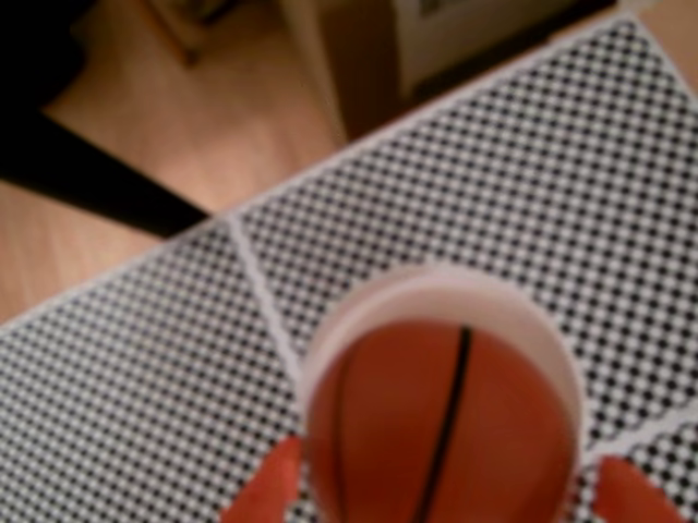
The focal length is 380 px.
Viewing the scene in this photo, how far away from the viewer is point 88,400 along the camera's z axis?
249 millimetres

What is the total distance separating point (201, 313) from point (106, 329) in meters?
0.068

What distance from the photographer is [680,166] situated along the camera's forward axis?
0.218 m

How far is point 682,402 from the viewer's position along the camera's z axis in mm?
196

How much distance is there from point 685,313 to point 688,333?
0.011 meters

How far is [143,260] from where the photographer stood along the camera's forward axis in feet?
0.850

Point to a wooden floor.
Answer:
(165, 120)

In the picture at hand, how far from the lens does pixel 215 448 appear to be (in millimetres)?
232

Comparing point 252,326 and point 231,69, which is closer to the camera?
point 252,326

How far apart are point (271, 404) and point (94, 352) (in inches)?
5.01

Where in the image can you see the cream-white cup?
(436,286)

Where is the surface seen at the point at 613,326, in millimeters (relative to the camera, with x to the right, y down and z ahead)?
(147, 33, 209)

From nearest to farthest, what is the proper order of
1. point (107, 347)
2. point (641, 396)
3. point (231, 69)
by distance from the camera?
1. point (641, 396)
2. point (107, 347)
3. point (231, 69)

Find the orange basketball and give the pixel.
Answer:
[382,425]

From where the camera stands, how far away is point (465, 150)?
0.239 metres

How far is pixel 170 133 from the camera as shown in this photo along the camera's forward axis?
71.5 cm

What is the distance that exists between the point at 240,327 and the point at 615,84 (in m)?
0.278

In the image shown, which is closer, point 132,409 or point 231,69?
point 132,409

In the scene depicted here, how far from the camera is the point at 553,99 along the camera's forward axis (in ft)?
0.773

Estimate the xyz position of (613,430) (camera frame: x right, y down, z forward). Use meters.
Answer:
(0.141, 0.087, 0.200)
